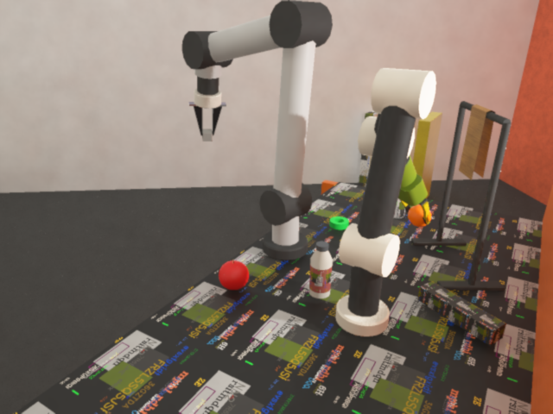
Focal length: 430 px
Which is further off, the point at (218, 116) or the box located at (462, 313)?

point at (218, 116)

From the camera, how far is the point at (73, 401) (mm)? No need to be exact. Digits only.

750

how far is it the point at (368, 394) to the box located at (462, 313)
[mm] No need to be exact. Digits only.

309

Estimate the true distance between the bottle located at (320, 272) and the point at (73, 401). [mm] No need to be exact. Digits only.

562

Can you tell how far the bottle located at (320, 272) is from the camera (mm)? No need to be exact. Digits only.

1011

